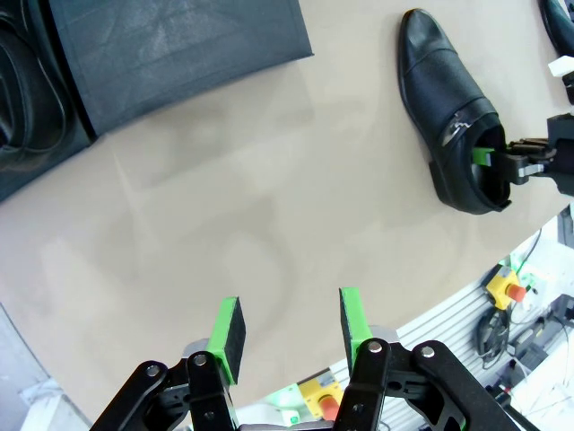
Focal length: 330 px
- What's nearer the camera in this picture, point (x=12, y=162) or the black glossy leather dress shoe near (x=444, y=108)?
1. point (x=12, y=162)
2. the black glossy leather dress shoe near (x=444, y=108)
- 1
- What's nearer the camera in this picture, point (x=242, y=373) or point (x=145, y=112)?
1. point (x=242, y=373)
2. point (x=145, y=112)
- 2
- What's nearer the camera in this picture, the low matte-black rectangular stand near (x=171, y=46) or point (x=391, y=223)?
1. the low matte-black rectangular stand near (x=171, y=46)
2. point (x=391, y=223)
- 1
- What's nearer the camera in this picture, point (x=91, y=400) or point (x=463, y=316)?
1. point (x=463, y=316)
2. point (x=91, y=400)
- 2
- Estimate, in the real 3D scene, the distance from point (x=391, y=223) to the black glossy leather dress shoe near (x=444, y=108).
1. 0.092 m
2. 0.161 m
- 2
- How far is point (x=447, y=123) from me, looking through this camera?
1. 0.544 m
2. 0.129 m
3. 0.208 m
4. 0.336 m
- 4
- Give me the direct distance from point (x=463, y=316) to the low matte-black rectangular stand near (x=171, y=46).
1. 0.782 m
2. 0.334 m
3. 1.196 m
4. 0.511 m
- 1
